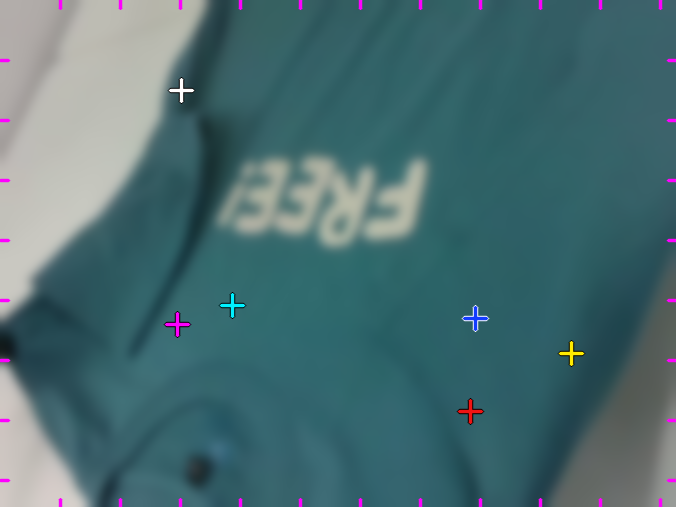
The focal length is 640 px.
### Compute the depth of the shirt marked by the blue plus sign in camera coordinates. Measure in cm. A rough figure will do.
30

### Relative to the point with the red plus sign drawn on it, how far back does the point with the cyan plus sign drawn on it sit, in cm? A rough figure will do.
14

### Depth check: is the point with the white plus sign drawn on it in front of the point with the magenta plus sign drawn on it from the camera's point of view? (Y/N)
N.

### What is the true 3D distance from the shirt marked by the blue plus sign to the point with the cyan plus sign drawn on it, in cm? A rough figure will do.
18

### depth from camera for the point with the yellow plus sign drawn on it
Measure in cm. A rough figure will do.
26

